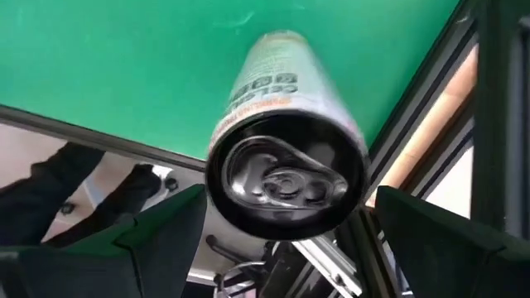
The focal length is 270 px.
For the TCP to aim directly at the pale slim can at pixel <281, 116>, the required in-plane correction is 6 millimeters left and 36 millimeters up.
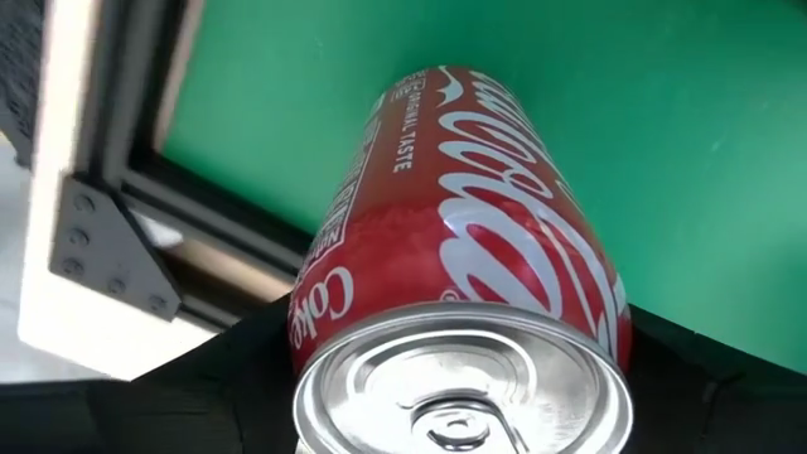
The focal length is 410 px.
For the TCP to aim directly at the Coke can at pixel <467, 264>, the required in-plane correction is 0 millimeters right and 26 millimeters up.
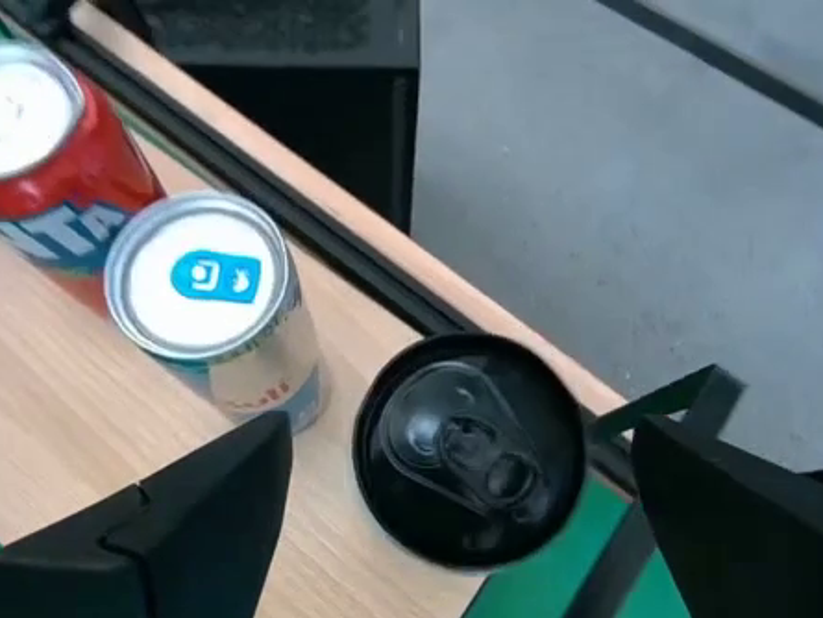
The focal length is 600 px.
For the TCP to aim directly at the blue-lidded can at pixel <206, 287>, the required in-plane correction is 68 millimeters left and 9 millimeters up.
